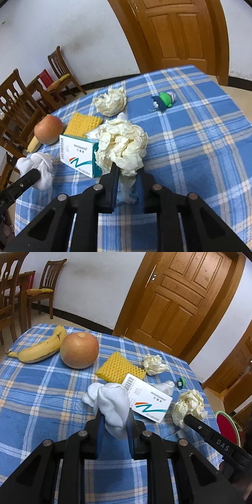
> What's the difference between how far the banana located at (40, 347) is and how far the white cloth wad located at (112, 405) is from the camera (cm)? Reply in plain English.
Roughly 7.0 centimeters farther from the camera.
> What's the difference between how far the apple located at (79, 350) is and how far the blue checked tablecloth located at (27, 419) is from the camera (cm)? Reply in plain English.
Roughly 5.8 centimeters farther from the camera.
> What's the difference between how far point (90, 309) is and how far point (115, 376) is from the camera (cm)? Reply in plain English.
Roughly 101.4 centimeters farther from the camera.
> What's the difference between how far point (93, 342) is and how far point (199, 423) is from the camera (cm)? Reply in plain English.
Roughly 4.1 centimeters farther from the camera.
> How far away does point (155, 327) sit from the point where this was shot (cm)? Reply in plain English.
Depth: 138.3 centimeters.
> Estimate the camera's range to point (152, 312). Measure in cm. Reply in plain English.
Its depth is about 127.9 centimeters.
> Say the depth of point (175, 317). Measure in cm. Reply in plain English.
About 121.5 centimeters from the camera.
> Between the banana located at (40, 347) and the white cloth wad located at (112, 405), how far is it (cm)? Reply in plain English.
Close to 17.5 centimeters.
